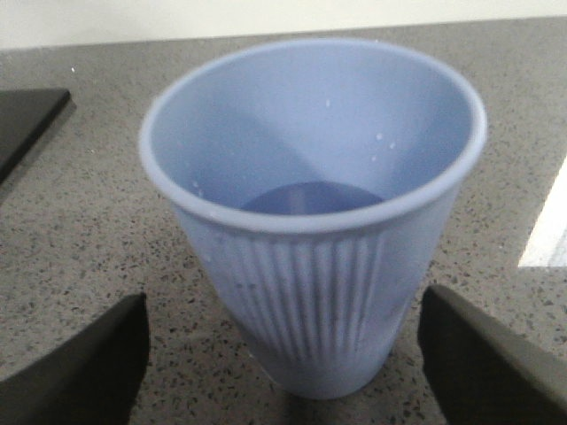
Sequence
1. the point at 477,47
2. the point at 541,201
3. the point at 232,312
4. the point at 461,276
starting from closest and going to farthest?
the point at 232,312 → the point at 461,276 → the point at 541,201 → the point at 477,47

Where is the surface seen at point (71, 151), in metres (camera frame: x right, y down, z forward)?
(-0.144, -0.034, 0.292)

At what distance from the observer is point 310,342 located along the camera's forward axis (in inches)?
4.49

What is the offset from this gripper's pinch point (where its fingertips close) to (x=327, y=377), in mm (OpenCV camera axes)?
(12, 23, 21)

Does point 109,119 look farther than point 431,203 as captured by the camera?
Yes

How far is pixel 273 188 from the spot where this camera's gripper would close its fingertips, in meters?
0.056

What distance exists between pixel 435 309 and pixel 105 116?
29.1 cm

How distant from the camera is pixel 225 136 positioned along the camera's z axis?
13.8cm

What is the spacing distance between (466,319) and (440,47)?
1.029ft

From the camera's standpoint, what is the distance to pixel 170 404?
0.531ft

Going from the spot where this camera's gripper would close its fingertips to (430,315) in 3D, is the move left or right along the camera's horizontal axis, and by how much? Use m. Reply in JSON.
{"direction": "right", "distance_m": 0.033}

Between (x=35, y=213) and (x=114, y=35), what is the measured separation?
23.9 centimetres

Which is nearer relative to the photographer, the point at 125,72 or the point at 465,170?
the point at 465,170

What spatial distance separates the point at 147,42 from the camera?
1.348ft

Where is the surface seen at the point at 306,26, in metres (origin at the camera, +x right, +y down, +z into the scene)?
(0.018, -0.162, 0.400)

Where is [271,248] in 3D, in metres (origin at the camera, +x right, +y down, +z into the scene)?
(-0.003, 0.009, 0.083)

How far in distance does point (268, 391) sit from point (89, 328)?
89mm

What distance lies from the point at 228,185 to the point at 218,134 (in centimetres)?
1.8

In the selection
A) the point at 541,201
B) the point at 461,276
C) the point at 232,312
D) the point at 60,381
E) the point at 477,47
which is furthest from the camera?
the point at 477,47

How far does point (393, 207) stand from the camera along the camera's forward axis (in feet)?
0.260

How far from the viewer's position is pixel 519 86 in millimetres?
305

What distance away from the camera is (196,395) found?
16.3cm

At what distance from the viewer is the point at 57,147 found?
297 millimetres

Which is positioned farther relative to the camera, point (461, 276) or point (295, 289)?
point (461, 276)

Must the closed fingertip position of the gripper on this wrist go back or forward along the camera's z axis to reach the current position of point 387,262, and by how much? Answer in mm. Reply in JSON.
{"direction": "back", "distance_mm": 26}

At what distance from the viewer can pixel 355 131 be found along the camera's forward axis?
0.144 meters

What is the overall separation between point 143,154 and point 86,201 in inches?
6.96
